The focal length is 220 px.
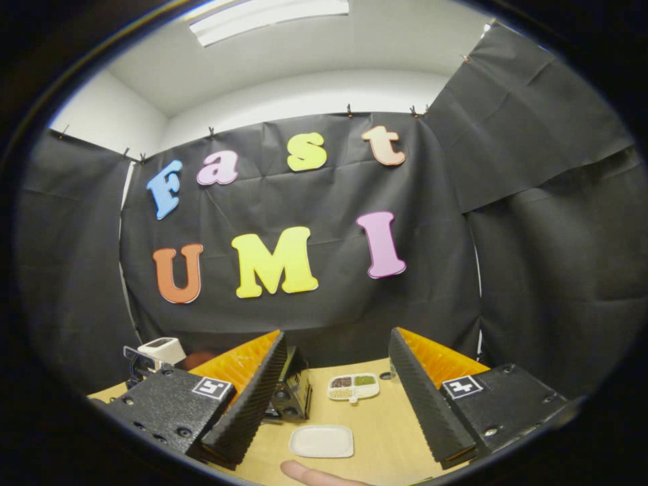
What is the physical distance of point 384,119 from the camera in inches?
40.25

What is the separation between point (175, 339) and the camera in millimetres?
754

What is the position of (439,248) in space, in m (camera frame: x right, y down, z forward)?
(0.496, 0.026, 0.833)

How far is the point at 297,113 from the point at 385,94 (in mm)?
626

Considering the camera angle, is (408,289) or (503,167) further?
(408,289)

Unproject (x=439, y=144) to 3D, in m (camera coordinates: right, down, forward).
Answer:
(0.597, -0.597, 0.905)

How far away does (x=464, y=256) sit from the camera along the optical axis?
31.55 inches

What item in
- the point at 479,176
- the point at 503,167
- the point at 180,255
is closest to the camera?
the point at 503,167

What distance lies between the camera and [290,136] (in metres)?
1.017

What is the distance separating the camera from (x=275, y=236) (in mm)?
906

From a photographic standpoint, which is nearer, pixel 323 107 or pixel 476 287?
pixel 476 287

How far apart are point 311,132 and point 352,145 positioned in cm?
23.7

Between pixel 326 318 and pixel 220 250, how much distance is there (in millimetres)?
565

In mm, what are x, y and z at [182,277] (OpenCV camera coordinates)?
(-670, 177, 848)

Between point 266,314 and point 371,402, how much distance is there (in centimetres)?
56.5

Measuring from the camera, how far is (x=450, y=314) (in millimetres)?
765

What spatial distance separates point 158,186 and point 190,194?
0.270 metres

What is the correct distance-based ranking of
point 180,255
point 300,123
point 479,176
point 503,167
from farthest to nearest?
point 300,123 → point 180,255 → point 479,176 → point 503,167

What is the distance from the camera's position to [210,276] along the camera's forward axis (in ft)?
2.795

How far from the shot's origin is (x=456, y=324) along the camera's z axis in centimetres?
75.4

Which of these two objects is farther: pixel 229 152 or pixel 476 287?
pixel 229 152

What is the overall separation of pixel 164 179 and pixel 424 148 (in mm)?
1468

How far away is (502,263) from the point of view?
61.0cm
